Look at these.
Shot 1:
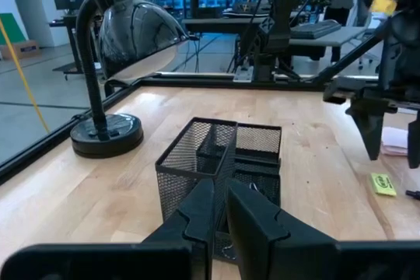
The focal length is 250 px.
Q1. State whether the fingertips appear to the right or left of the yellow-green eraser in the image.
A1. Left.

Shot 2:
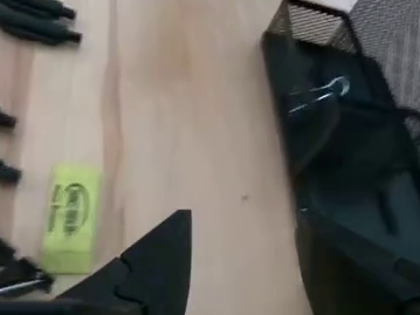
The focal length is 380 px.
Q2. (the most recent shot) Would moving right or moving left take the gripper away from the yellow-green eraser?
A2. Right.

